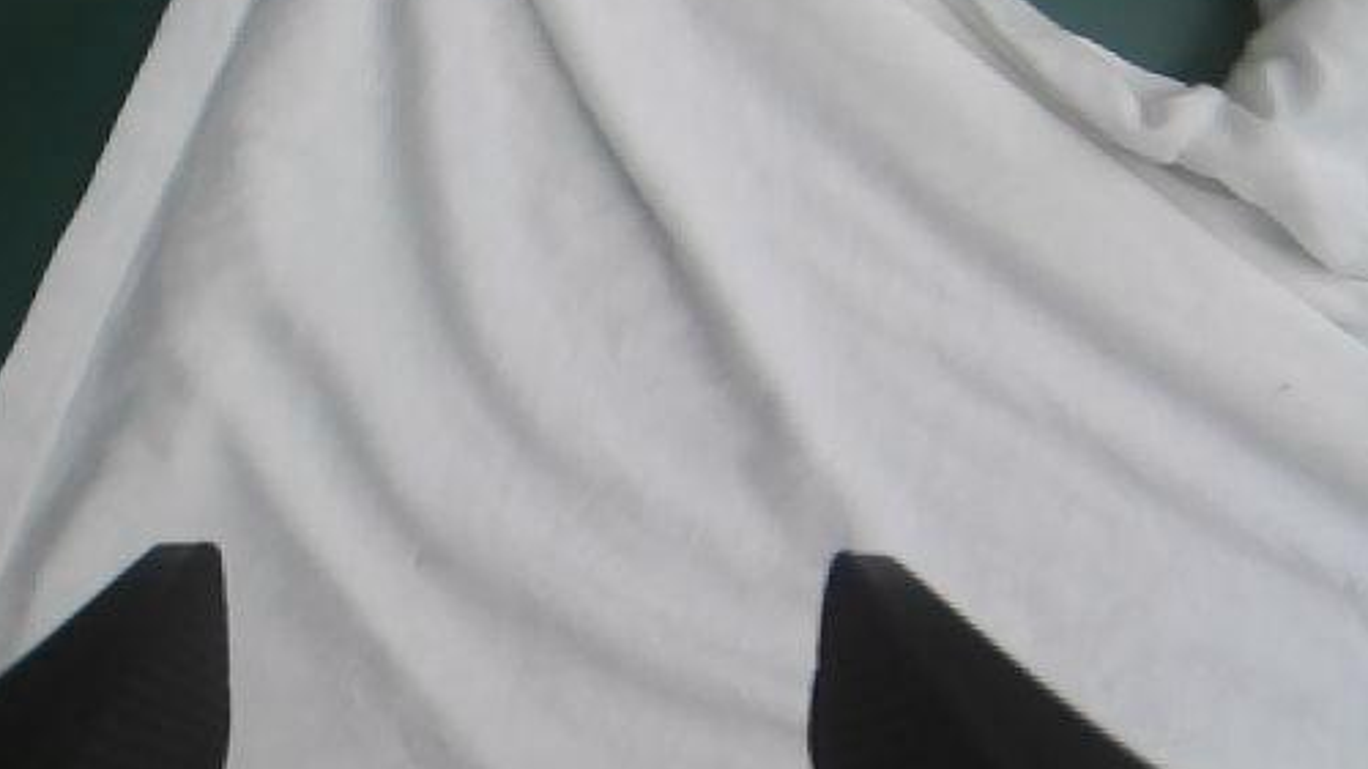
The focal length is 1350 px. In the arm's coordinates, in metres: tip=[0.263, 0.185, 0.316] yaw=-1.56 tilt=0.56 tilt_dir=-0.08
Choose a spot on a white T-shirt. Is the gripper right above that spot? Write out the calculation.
White T-shirt: at (677, 327)
Going straight down, the gripper lands at: (453, 584)
Error right in the picture ≈ 0.058 m
Error up in the picture ≈ 0.068 m
Picture right, in the arm's axes = (cos(yaw), sin(yaw)) = (cos(-1.56), sin(-1.56)) = (0.011, -1.000)
Picture up, in the arm's axes = (-sin(yaw), cos(yaw)) = (1.000, 0.011)
Move = error right × picture right + error up × picture up = 0.058 × (0.011, -1.000) + 0.068 × (1.000, 0.011) = (0.069, -0.057) m
Goal = tip + move = (0.263, 0.185) + (0.069, -0.057) = (0.332, 0.128) m
Distance to move = √(0.069² + (-0.057)²) = 0.089 m
Lined up (within 0.02 m)? 0.089 ≥ 0.02, so no
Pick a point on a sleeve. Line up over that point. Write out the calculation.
Sleeve: at (1320, 53)
Going straight down, the gripper lands at: (453, 584)
Error right in the picture ≈ 0.236 m
Error up in the picture ≈ 0.150 m
Picture right, in the arm's axes = (cos(yaw), sin(yaw)) = (cos(-1.56), sin(-1.56)) = (0.011, -1.000)
Picture up, in the arm's axes = (-sin(yaw), cos(yaw)) = (1.000, 0.011)
Move = error right × picture right + error up × picture up = 0.236 × (0.011, -1.000) + 0.150 × (1.000, 0.011) = (0.153, -0.234) m
Goal = tip + move = (0.263, 0.185) + (0.153, -0.234) = (0.416, -0.049) m
Distance to move = √(0.153² + (-0.234)²) = 0.280 m
Lined up already (within 0.02 m)? 0.280 ≥ 0.02, so no
